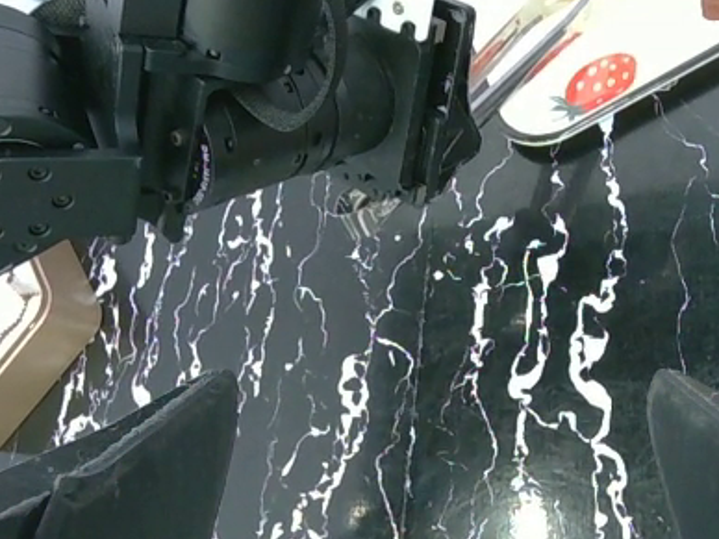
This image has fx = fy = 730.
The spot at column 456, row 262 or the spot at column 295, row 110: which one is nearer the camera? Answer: spot at column 295, row 110
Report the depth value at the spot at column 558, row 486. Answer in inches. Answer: 15.9
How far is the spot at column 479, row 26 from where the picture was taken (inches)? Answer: 21.4
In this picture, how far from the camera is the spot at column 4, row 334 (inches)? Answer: 28.6
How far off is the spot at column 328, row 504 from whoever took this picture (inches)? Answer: 19.3
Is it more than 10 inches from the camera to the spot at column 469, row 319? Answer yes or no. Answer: yes
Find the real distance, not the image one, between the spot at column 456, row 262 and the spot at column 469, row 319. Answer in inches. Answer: 1.7
